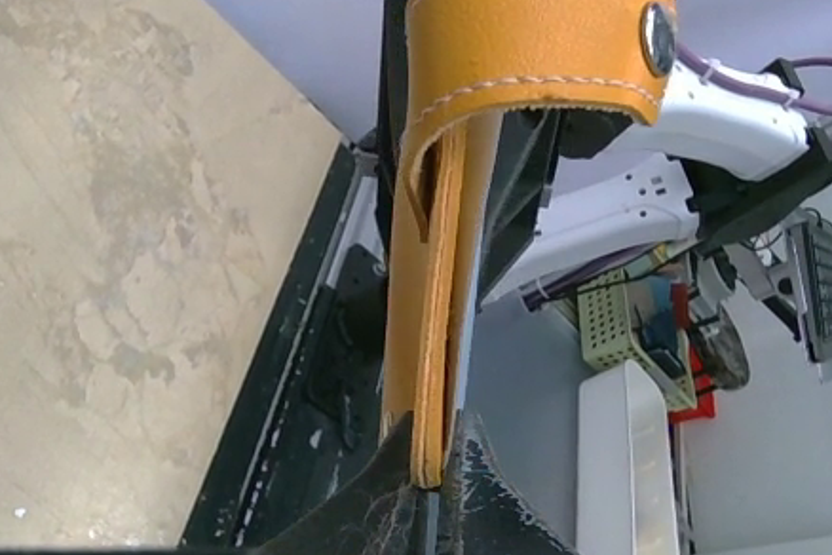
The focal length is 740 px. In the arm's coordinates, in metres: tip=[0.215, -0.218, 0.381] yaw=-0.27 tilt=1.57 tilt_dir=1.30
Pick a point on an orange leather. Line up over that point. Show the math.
Orange leather: pixel (510, 29)
Where the gripper would land: left of the picture
Offset right in the picture ≈ -0.045 m, after correcting for the viewing angle (in raw pixels, the point is right of the landing spot)
Offset up in the picture ≈ 0.025 m
Picture right, in the arm's axes = (cos(yaw), sin(yaw)) = (cos(-0.27), sin(-0.27)) = (0.964, -0.267)
Picture up, in the arm's axes = (-sin(yaw), cos(yaw)) = (0.267, 0.964)
Move = offset right * picture right + offset up * picture up = -0.045 * (0.964, -0.267) + 0.025 * (0.267, 0.964) = (-0.037, 0.036) m
New position = tip + move = (0.215, -0.218) + (-0.037, 0.036) = (0.178, -0.182) m
Length of the move = sqrt((-0.037)^2 + 0.036^2) = 0.052 m
Lined up already (within 0.02 m)? 0.052 >= 0.02, so no
